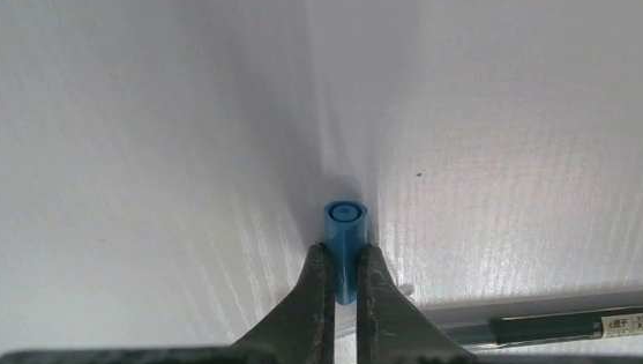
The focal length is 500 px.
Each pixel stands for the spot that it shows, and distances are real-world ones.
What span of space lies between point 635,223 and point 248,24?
123 millimetres

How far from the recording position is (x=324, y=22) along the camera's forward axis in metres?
0.11

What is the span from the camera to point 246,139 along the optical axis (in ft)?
0.42

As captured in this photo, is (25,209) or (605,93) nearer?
(605,93)

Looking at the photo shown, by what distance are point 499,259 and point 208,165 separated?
0.09m

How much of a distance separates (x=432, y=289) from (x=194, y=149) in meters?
0.09

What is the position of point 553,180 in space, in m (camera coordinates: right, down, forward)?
(0.064, 0.000, 0.133)

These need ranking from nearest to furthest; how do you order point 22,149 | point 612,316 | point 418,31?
1. point 418,31
2. point 22,149
3. point 612,316

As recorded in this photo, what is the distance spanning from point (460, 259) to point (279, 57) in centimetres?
8.3

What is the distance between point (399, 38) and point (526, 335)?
111mm

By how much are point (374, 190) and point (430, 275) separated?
3.9cm

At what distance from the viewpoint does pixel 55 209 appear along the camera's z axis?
5.66 inches

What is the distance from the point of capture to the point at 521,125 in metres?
0.12

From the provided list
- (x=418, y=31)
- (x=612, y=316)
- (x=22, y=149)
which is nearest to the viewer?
(x=418, y=31)

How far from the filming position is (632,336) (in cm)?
17.2

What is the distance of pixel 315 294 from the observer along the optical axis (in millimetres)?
102

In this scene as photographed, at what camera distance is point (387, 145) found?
0.419 feet

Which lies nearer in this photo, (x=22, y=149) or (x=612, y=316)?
(x=22, y=149)

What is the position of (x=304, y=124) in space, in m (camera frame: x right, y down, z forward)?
(-0.004, -0.014, 0.125)

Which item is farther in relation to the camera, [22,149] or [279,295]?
[279,295]

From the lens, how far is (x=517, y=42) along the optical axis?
0.363 feet

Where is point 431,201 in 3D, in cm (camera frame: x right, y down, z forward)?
(3.1, 0.6, 13.8)

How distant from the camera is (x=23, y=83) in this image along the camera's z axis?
0.12 m
